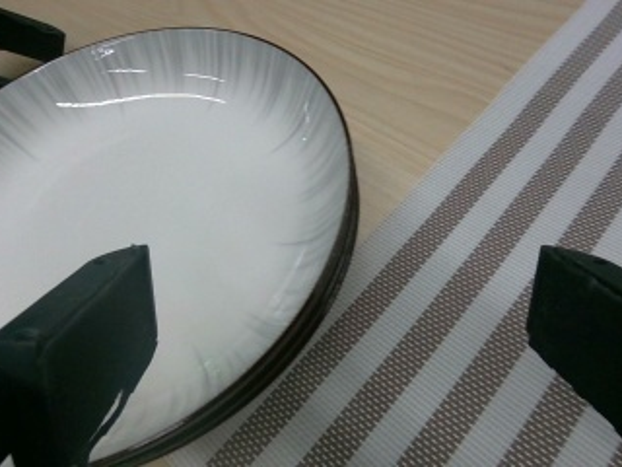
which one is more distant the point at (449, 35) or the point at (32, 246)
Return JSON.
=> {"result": "point at (449, 35)"}
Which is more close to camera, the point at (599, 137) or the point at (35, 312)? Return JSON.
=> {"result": "point at (35, 312)"}
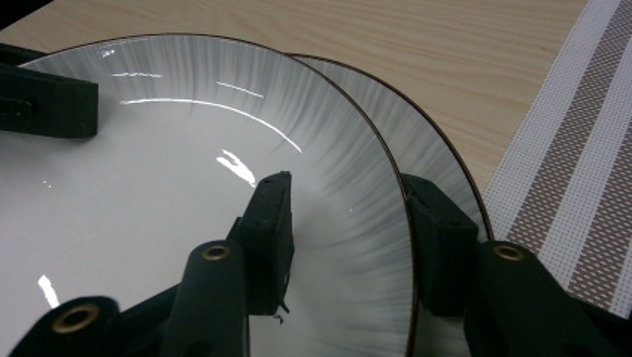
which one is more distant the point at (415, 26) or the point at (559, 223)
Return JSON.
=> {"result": "point at (415, 26)"}
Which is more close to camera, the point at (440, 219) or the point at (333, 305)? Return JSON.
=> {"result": "point at (440, 219)"}
